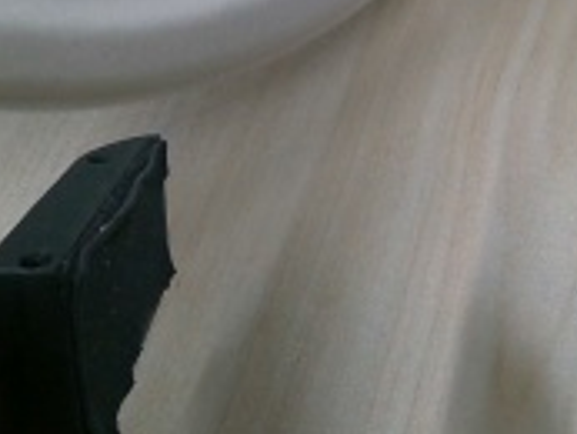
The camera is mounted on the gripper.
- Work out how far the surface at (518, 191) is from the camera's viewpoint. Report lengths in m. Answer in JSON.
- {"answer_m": 0.134}
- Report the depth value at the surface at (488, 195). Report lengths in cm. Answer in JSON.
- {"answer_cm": 13.4}
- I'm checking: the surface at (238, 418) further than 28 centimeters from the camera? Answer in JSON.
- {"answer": false}
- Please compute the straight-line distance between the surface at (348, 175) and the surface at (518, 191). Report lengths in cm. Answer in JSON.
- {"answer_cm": 3.2}
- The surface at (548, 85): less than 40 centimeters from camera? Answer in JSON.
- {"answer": true}
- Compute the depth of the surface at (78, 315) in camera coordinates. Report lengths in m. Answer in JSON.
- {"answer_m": 0.064}
